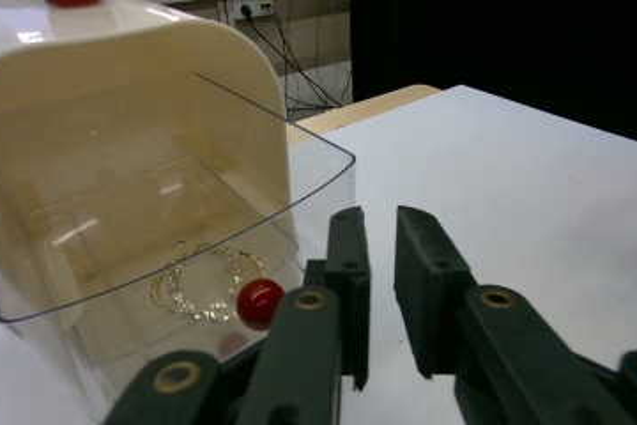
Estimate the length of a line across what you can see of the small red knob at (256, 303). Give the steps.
Real size ≈ 1.6 cm
Opposite edges: (247, 325), (268, 278)
Size in the image = √((268 − 247)² + (325 − 278)²) = 51 px
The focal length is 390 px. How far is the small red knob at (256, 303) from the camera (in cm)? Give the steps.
Depth = focal length × real size / size in the image = 390 × 1.6 / 51 = 12.2 cm
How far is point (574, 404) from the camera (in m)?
0.047
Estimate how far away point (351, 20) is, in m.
1.416
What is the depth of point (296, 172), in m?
0.201
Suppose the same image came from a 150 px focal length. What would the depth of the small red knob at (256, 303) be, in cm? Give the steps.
Depth = focal length × real size / size in the image = 150 × 1.6 / 51 = 4.7 cm
